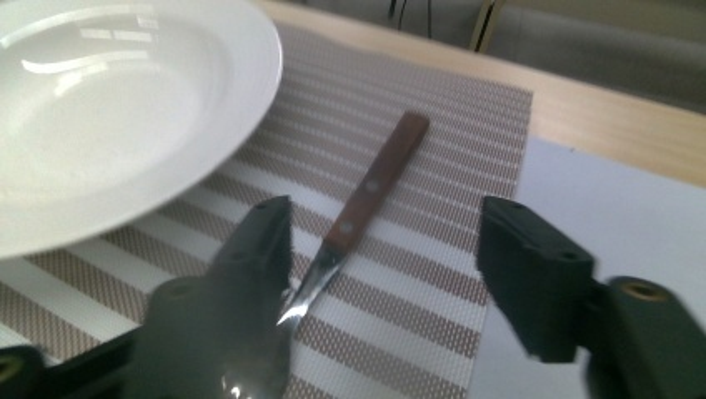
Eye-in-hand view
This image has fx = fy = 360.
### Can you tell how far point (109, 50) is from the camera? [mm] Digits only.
234

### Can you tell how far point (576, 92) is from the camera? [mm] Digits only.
262

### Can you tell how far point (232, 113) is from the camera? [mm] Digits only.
172

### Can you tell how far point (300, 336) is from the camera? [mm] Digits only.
142

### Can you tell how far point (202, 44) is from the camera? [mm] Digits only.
222

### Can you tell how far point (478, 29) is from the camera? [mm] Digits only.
1263

